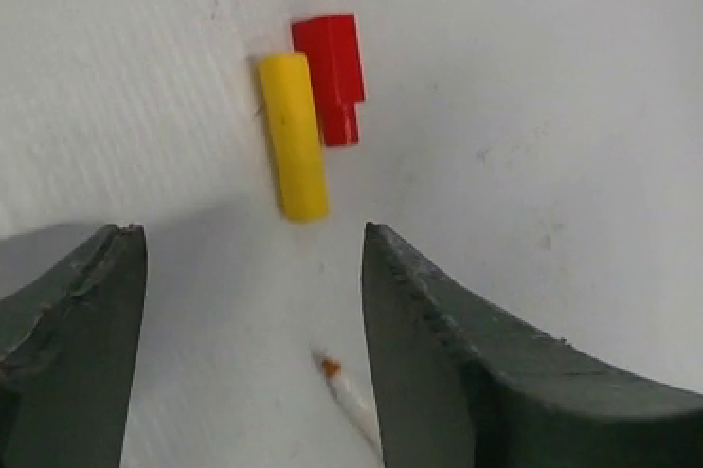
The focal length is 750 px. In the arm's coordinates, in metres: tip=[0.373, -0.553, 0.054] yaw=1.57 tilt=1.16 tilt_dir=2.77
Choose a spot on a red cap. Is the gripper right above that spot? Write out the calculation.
Red cap: pixel (328, 40)
Where the gripper would land: (185, 243)
Error right in the image: about 0.031 m
Error up in the image: about 0.050 m
Image right, in the arm's axes = (cos(yaw), sin(yaw)) = (cos(1.57), sin(1.57)) = (0.001, 1.000)
Image up, in the arm's axes = (-sin(yaw), cos(yaw)) = (-1.000, 0.001)
Move = error right * image right + error up * image up = 0.031 * (0.001, 1.000) + 0.050 * (-1.000, 0.001) = (-0.050, 0.031) m
New position = tip + move = (0.373, -0.553) + (-0.050, 0.031) = (0.323, -0.522) m
Distance to move = sqrt((-0.050)^2 + 0.031^2) = 0.059 m
Lined up (within 0.02 m)? 0.059 >= 0.02, so no
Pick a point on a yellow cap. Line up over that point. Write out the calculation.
Yellow cap: pixel (285, 69)
Where the gripper would land: (185, 243)
Error right in the image: about 0.019 m
Error up in the image: about 0.041 m
Image right, in the arm's axes = (cos(yaw), sin(yaw)) = (cos(1.57), sin(1.57)) = (0.001, 1.000)
Image up, in the arm's axes = (-sin(yaw), cos(yaw)) = (-1.000, 0.001)
Move = error right * image right + error up * image up = 0.019 * (0.001, 1.000) + 0.041 * (-1.000, 0.001) = (-0.041, 0.019) m
New position = tip + move = (0.373, -0.553) + (-0.041, 0.019) = (0.332, -0.534) m
Distance to move = sqrt((-0.041)^2 + 0.019^2) = 0.045 m
Lined up already (within 0.02 m)? 0.045 >= 0.02, so no
